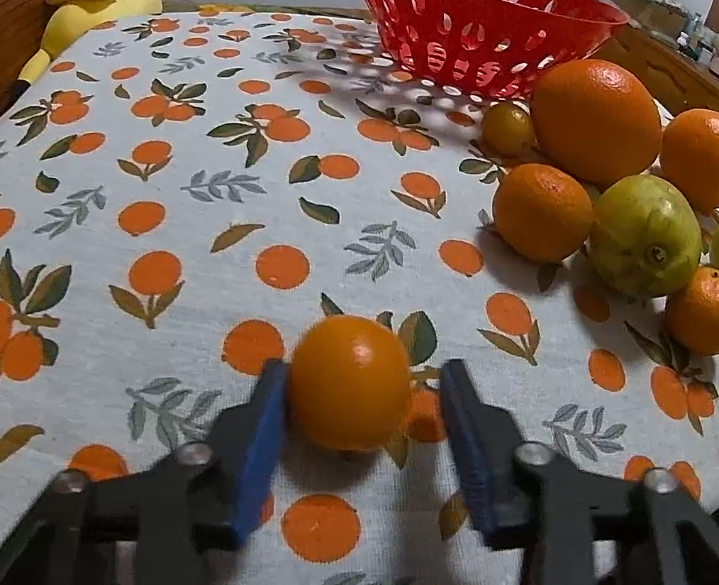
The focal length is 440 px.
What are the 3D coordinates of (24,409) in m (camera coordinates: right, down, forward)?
(-0.107, 0.040, 0.106)

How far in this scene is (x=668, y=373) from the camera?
0.162 meters

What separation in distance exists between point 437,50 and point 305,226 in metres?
0.176

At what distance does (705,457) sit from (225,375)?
19.7cm

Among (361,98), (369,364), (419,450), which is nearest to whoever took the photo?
(369,364)

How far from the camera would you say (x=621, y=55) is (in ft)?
4.808

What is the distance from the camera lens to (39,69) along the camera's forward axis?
610 millimetres

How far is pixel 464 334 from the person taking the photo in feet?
0.519

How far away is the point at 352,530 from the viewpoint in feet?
0.353

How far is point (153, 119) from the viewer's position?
21.3 cm

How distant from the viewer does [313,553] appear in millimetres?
101

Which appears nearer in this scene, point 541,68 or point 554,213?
point 554,213

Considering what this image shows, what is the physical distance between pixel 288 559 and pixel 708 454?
175mm

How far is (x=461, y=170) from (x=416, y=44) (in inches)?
4.39

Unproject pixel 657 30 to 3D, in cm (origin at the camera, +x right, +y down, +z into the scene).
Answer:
(129.1, -109.8, 128.9)

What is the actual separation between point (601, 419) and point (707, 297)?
0.080 meters

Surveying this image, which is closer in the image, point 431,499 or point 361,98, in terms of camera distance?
point 431,499

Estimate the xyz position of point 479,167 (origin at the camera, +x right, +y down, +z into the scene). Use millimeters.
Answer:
(69, -71, 237)

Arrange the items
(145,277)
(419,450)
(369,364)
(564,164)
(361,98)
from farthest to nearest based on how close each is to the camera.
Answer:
1. (361,98)
2. (564,164)
3. (145,277)
4. (419,450)
5. (369,364)

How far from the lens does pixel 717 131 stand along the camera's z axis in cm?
22.1

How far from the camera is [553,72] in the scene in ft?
0.716

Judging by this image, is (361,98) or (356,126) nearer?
(356,126)

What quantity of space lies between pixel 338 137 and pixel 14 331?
0.186 metres
